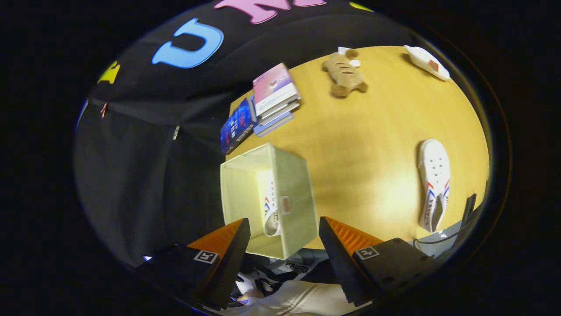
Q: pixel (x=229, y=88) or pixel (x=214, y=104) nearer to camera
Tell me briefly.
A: Comparing pixel (x=229, y=88) and pixel (x=214, y=104), the smaller distance from the camera belongs to pixel (x=229, y=88).
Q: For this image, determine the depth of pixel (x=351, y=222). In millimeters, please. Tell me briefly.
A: The estimated depth of pixel (x=351, y=222) from the camera is 333 millimetres.
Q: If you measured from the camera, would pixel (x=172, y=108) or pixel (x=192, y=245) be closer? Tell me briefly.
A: Of pixel (x=172, y=108) and pixel (x=192, y=245), the one in front from the camera's view is pixel (x=192, y=245).
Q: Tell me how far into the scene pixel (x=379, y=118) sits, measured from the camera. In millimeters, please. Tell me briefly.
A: In this image, the depth of pixel (x=379, y=118) is roughly 316 millimetres.
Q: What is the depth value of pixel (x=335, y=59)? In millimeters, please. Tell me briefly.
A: The estimated depth of pixel (x=335, y=59) from the camera is 349 millimetres.
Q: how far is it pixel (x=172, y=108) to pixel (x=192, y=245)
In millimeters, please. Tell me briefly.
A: Straight-line distance, pixel (x=172, y=108) to pixel (x=192, y=245): 1049 millimetres.
